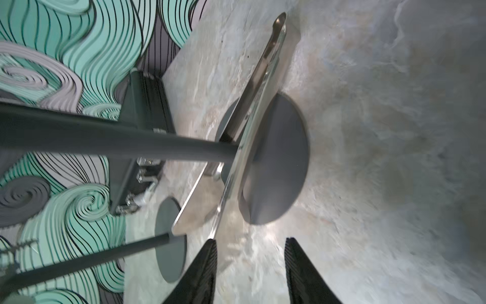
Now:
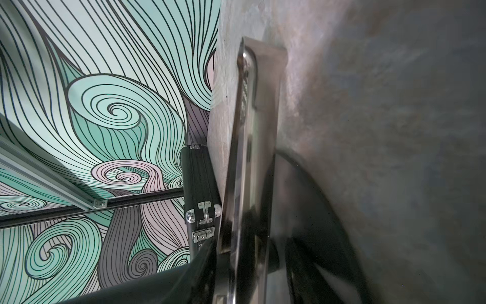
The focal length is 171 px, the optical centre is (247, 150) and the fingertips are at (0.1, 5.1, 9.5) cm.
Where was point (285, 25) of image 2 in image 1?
[304, 19]
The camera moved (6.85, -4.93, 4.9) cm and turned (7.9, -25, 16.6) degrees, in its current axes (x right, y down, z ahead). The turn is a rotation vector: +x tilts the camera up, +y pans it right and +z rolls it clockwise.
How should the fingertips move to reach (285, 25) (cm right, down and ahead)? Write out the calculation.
Same point in image 1: (304, 19)
Lens distortion: small, but non-square pixels can throw off triangulation
Estimated depth ≈ 10.2 cm
Right of the camera ≈ 2.3 cm
Down from the camera ≈ -6.9 cm
From the fingertips = (right, down, depth) − fingertips = (2.3, -6.9, 10.2) − (0.1, 5.1, 9.5) = (2.2, -12.0, 0.7) cm
Between the fingers? no
